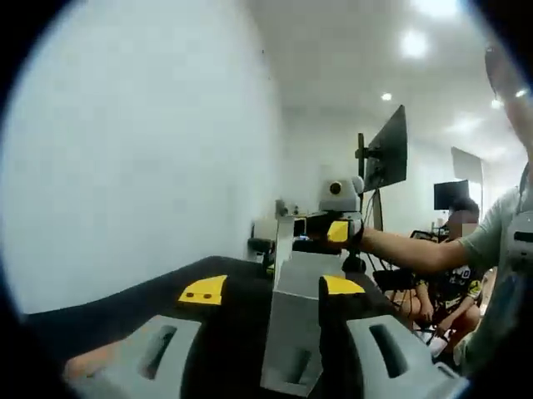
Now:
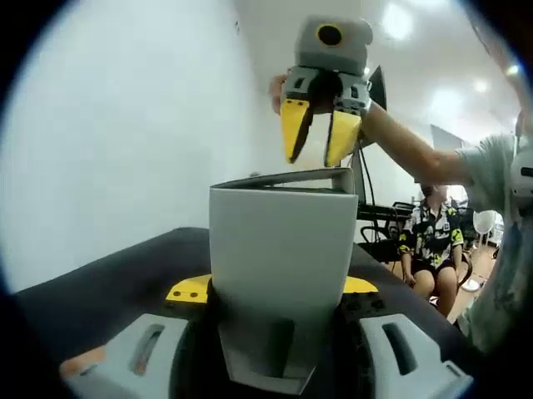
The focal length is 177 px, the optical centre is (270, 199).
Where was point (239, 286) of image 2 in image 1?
[282, 335]
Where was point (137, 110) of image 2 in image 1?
[173, 151]
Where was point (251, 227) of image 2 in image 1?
[292, 311]
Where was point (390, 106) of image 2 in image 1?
[411, 131]
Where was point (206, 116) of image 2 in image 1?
[235, 150]
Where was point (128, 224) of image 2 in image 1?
[164, 254]
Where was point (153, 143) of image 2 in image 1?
[188, 180]
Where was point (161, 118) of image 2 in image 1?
[195, 156]
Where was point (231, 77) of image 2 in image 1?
[259, 107]
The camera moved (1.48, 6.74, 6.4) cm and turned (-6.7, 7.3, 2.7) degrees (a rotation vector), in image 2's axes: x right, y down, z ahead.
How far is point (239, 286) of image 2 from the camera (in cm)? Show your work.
Match in image 1: (282, 335)
Lens distortion: too large to triangulate
Estimated depth ≈ 7.9 cm
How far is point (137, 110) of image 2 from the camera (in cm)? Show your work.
Match in image 1: (173, 151)
Lens distortion: too large to triangulate
Estimated depth ≈ 35.1 cm
